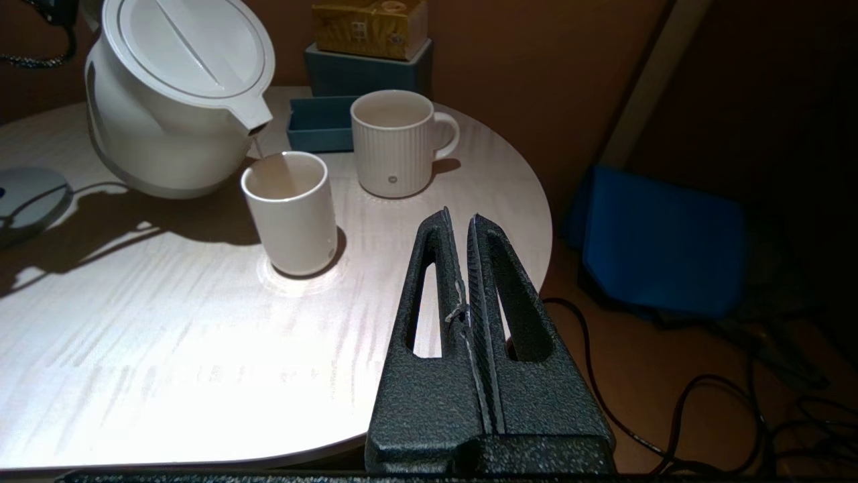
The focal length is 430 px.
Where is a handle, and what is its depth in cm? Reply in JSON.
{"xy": [442, 118], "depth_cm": 47.8}
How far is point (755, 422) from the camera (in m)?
0.587
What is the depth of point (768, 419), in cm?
59.2
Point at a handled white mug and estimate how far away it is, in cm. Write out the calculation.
Position in the image: (394, 116)
Endpoints: (354, 147), (459, 137)
Size in pixels = √((459 − 354)² + (147 − 137)²) = 105 px
Physical size ≈ 12.2 cm
Depth = focal length × physical size ÷ size in pixels = 430 × 12.2 ÷ 105 = 50.0 cm
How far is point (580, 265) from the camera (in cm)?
79.7
